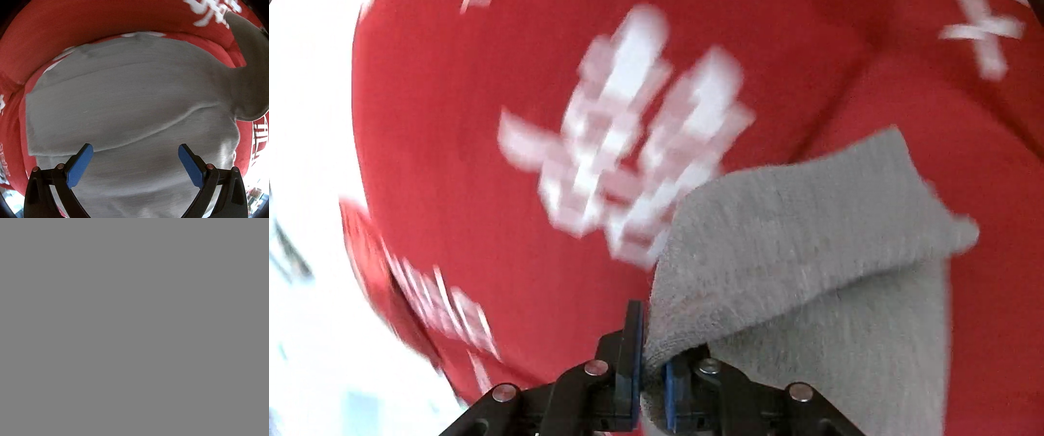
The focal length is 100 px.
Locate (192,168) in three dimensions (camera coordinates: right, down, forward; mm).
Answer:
(49, 46, 70)

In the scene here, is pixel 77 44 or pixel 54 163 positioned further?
pixel 77 44

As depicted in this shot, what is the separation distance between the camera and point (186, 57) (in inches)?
7.13

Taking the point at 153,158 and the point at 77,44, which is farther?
the point at 77,44

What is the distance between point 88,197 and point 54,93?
21.6cm

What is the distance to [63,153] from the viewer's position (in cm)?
14.3

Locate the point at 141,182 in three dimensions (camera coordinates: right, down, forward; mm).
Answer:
(10, 110, 140)

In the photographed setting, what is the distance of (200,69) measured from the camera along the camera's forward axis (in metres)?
0.179

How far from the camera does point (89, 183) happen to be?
135 mm

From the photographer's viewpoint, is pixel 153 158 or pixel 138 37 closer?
pixel 153 158

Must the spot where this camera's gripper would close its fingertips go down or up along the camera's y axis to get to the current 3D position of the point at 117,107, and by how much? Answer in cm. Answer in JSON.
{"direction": "up", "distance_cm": 4.5}

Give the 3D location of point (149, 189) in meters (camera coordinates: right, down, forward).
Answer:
(0.023, 0.128, 0.140)

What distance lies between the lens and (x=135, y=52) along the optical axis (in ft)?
0.582

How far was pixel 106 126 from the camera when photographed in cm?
15.3

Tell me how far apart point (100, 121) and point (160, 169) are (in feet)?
0.394

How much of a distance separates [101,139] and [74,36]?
22.0 centimetres

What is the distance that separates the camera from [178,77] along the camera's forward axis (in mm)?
171

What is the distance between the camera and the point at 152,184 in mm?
141

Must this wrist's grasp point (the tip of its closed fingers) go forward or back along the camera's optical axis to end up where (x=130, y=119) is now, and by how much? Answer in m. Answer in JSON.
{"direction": "forward", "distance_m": 0.025}

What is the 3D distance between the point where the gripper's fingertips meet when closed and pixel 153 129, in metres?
0.037

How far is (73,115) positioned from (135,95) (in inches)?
4.41

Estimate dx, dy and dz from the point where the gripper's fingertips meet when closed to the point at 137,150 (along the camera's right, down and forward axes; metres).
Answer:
(0.003, 0.020, 0.017)

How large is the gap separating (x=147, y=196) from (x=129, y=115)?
0.146 m

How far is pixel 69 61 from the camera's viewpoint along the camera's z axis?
17.6 centimetres

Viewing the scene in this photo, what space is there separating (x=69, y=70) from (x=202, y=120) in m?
0.283
